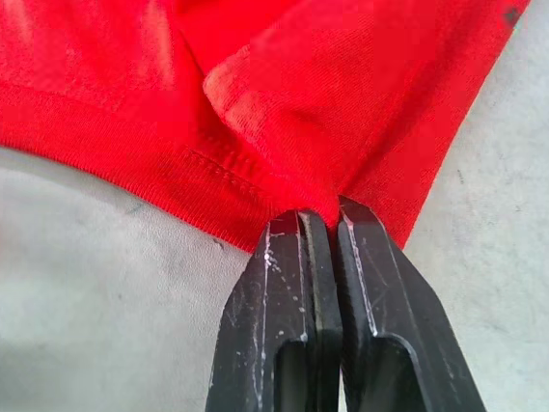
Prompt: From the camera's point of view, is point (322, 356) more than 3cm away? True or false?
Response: true

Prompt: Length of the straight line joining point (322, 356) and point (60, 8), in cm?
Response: roughly 11.6cm

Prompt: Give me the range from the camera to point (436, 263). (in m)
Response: roughly 0.112m

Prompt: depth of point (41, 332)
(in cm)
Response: roughly 9.8cm

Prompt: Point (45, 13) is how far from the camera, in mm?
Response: roughly 106mm

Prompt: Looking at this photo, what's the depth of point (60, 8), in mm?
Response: roughly 107mm

